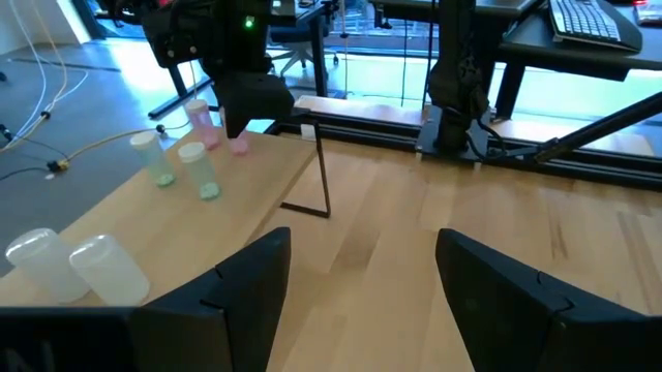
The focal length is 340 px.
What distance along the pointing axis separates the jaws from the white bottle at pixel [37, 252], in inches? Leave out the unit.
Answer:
4.8
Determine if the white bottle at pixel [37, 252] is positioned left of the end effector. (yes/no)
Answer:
yes
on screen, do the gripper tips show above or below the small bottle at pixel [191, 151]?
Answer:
below
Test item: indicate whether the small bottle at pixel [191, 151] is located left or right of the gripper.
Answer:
left
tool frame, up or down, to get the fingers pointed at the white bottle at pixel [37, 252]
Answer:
down
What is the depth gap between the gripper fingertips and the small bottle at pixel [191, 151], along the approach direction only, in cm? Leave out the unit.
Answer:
23.2
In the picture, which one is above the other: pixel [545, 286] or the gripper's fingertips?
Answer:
the gripper's fingertips
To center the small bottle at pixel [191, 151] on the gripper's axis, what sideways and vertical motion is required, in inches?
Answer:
left: 6.1, down: 0.9
